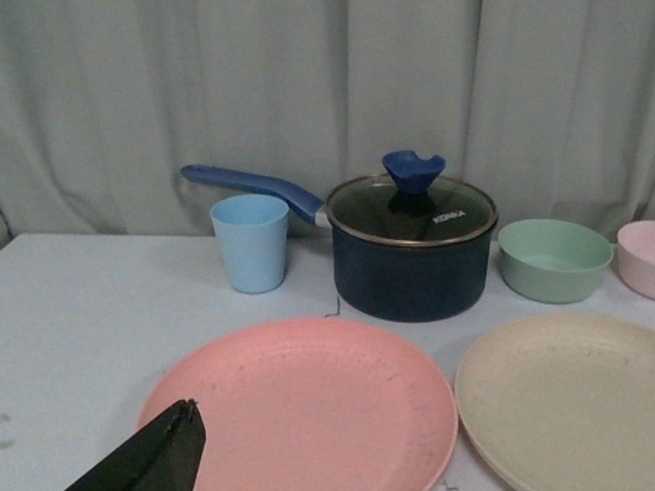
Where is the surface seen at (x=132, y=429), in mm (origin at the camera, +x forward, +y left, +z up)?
(457, 148, -139)

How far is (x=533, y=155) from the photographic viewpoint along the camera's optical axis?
2.082 feet

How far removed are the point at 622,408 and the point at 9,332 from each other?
542 millimetres

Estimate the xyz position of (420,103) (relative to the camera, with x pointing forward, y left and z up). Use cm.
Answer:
(61.1, -9.5, 14.4)

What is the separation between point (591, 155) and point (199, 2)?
0.43 m

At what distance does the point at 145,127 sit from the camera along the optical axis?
638mm

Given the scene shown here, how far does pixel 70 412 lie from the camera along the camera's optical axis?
474mm

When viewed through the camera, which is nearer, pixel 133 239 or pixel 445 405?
pixel 445 405

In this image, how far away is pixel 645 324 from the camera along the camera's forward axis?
1.819ft

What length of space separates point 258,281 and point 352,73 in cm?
22.6

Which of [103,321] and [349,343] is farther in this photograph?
[103,321]

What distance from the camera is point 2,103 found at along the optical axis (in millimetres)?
631

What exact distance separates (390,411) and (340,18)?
0.37m

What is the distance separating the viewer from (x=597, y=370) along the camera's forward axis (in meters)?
0.48

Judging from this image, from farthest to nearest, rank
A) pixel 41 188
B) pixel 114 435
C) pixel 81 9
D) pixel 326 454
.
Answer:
pixel 41 188
pixel 81 9
pixel 114 435
pixel 326 454

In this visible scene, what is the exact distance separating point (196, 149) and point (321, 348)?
0.895 feet

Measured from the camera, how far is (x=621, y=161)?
2.109 feet

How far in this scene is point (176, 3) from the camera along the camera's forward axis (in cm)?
58.3

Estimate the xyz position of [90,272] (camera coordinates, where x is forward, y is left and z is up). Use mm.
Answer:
(661, 254, -30)

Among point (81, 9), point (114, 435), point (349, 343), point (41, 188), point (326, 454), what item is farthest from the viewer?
point (41, 188)

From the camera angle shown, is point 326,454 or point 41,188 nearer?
point 326,454

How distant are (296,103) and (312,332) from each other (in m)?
0.24

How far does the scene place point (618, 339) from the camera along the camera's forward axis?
50.1cm
